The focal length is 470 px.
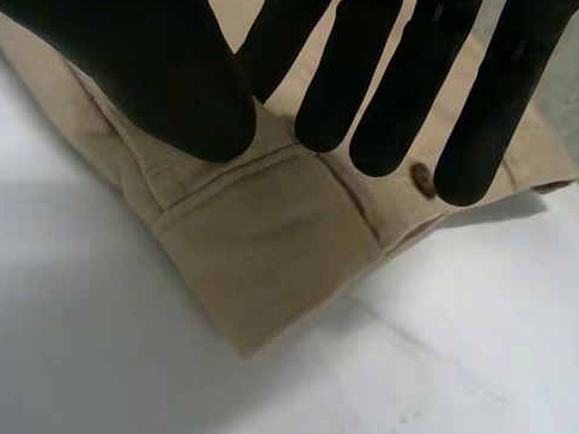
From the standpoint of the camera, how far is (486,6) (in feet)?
1.98

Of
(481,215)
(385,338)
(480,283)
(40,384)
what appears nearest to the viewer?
(40,384)

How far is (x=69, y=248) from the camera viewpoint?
0.381 ft

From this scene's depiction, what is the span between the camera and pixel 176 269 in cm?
12.2

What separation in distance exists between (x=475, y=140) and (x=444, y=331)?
0.299ft

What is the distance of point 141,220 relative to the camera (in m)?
0.13

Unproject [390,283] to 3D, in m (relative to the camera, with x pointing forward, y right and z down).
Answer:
(0.181, 0.039, 0.026)

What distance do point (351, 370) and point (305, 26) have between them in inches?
3.99

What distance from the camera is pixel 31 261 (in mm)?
110

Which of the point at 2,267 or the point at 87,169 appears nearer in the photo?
the point at 2,267

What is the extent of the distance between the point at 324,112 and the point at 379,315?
0.08 meters

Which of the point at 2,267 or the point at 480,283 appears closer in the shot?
the point at 2,267

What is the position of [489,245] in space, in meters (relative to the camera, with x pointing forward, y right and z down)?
(0.261, 0.113, 0.016)

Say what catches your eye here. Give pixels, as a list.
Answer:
- waistband (254,248)

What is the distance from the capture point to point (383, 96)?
0.13 meters

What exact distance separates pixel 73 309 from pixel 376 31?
10.4 cm

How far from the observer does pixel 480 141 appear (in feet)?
0.38

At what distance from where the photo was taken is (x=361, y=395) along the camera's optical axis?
13.9 cm
